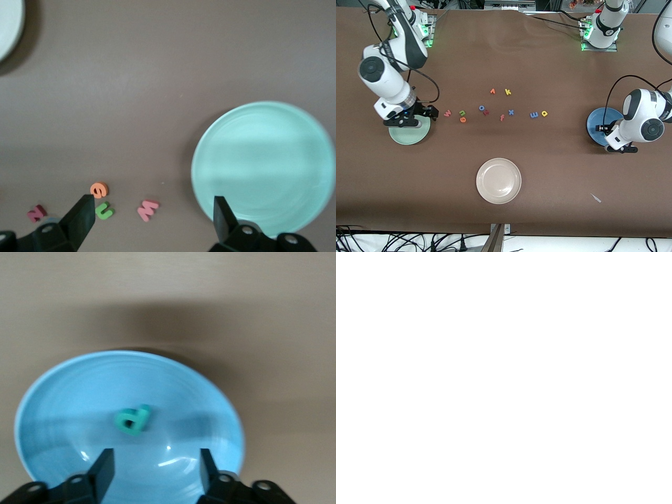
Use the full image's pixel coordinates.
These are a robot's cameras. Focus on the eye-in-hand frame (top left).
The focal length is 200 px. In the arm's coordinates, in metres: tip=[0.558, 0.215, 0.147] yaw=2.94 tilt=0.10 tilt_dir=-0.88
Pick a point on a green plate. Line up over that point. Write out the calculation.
Green plate: pixel (264, 163)
Spot straight below the gripper: (169, 159)
Gap right in the picture: about 0.144 m
Gap up in the picture: about -0.004 m
Picture right, in the arm's axes = (cos(yaw), sin(yaw)) = (cos(2.94), sin(2.94)) = (-0.980, 0.200)
Picture up, in the arm's axes = (-sin(yaw), cos(yaw)) = (-0.200, -0.980)
Move = gap right * picture right + gap up * picture up = 0.144 * (-0.980, 0.200) + (-0.004) * (-0.200, -0.980) = (-0.140, 0.033) m
Goal = tip + move = (0.558, 0.215) + (-0.140, 0.033) = (0.418, 0.248) m
Distance to move = sqrt((-0.140)^2 + 0.033^2) = 0.144 m
Lined up before the move (within 0.02 m)? 0.144 >= 0.02, so no
